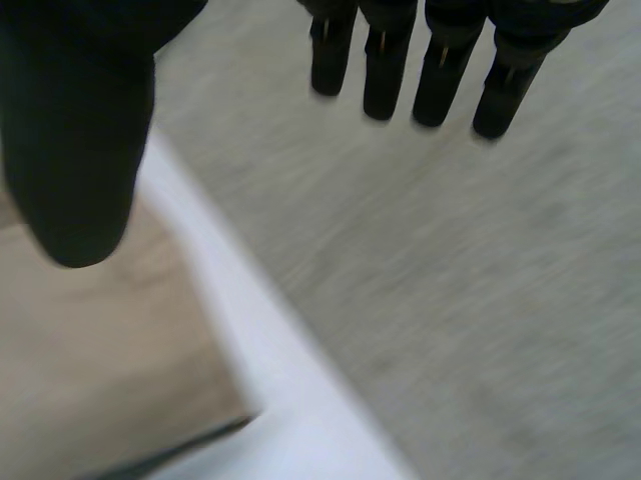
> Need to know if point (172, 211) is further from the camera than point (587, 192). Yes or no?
yes
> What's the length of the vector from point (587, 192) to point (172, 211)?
59.8 centimeters
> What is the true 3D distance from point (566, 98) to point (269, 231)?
49.1 centimeters
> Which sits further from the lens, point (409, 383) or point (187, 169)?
point (187, 169)
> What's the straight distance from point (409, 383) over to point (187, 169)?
57.2 centimeters
